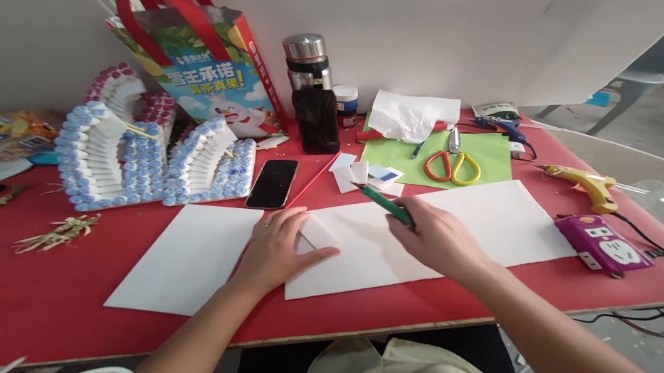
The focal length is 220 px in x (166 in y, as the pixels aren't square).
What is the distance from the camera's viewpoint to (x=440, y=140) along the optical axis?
0.47 m

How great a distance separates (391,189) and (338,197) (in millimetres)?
101

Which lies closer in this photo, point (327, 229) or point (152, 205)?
point (327, 229)

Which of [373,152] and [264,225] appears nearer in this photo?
[264,225]

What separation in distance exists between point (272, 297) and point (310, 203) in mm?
187

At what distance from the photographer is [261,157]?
19.59 inches

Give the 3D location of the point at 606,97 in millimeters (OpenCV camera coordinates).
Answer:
(1716, -738, 1206)

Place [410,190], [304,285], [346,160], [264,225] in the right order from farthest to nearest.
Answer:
1. [346,160]
2. [410,190]
3. [264,225]
4. [304,285]

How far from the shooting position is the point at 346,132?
1.764 ft

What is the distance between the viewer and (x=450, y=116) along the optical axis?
0.48 metres

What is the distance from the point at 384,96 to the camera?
0.49 metres

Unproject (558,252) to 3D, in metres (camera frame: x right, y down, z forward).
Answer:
(0.331, 0.127, 0.298)

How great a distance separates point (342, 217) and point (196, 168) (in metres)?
0.30

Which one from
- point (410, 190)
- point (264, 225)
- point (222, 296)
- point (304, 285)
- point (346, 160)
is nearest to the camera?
point (222, 296)

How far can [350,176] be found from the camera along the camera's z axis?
0.42 meters

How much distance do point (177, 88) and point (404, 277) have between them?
0.55m

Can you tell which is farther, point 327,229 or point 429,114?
point 429,114

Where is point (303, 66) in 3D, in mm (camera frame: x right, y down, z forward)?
(-48, -271, 371)

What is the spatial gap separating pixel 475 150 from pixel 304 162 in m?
0.37

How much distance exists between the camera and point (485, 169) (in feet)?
1.36

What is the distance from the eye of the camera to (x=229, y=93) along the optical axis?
41.2cm

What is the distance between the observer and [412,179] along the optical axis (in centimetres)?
41.3

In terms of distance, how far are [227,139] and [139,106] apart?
23.8 centimetres
